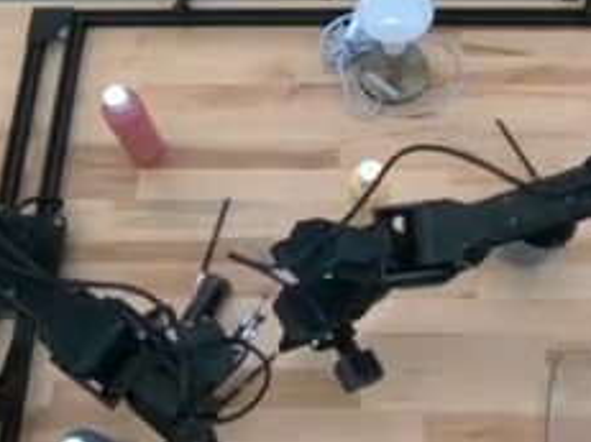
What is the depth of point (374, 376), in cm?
85.5
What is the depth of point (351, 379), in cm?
83.7
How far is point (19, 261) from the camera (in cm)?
69.5
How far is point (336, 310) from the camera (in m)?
0.837
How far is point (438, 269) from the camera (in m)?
0.779
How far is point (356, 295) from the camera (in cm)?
84.3
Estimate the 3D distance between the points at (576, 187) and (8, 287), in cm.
49.5
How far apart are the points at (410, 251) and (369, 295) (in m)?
0.083
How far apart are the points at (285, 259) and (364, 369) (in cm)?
14.5
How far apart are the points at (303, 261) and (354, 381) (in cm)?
14.8
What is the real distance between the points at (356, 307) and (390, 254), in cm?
9.7
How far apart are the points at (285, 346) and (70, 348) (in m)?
0.268
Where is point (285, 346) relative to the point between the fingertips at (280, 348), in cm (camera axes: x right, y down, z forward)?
0.7, -0.7, -1.4
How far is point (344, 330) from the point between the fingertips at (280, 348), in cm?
10.0
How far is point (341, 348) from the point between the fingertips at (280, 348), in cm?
10.1
